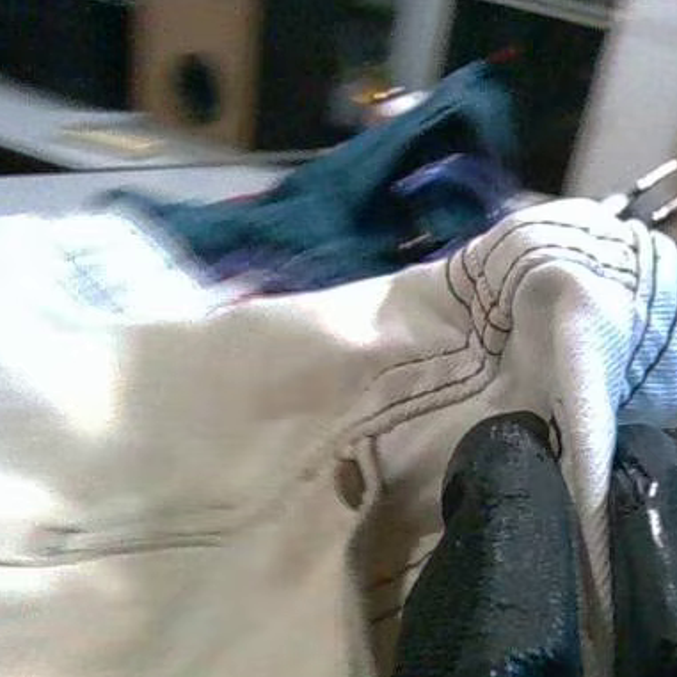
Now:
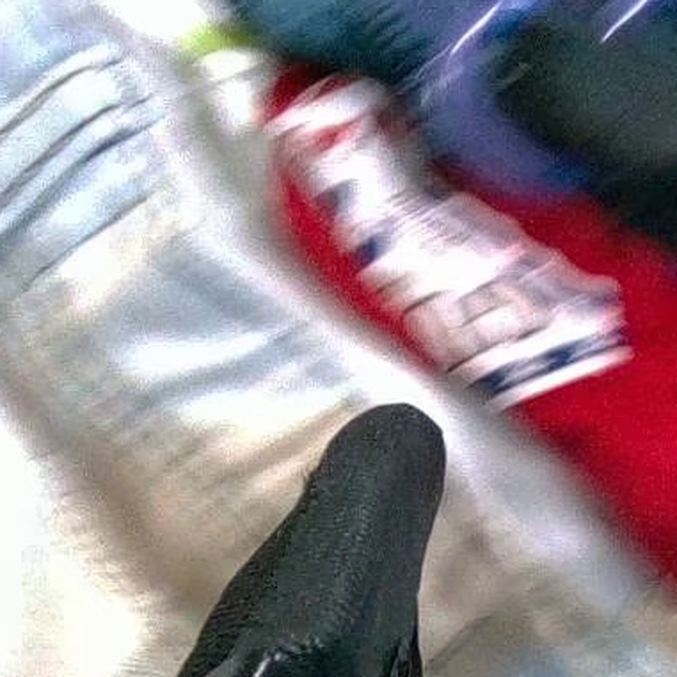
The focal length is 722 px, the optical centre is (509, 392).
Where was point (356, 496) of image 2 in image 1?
on the gripper
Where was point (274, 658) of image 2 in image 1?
on the gripper
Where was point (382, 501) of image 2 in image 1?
on the gripper
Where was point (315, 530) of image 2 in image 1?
on the gripper
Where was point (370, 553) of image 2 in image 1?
on the gripper
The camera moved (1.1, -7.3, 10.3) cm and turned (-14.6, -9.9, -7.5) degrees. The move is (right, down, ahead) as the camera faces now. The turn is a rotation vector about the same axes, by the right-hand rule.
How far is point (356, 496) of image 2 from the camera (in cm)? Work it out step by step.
Same point in image 1: it moves with the camera, so can't triangulate
Depth ≈ 7.5 cm
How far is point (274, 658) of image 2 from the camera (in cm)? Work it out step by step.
Same point in image 1: it moves with the camera, so can't triangulate
Depth ≈ 5.8 cm
